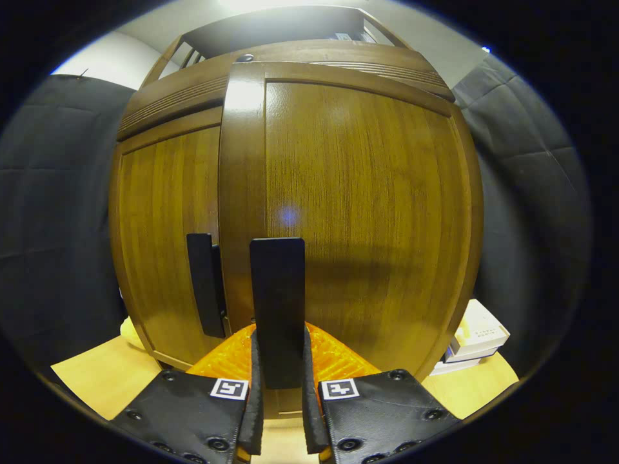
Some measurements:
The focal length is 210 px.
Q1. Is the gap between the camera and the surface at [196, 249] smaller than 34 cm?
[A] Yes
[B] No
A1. [A]

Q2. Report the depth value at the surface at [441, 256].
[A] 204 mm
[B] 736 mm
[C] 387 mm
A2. [A]

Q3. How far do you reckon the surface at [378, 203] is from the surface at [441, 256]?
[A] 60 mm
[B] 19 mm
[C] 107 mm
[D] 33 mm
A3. [C]

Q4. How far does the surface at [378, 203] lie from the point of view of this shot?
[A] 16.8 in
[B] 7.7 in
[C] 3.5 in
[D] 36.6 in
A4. [B]

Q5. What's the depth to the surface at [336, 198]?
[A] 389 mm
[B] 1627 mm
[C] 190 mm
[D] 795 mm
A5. [C]

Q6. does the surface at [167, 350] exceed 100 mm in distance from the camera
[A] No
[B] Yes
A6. [B]

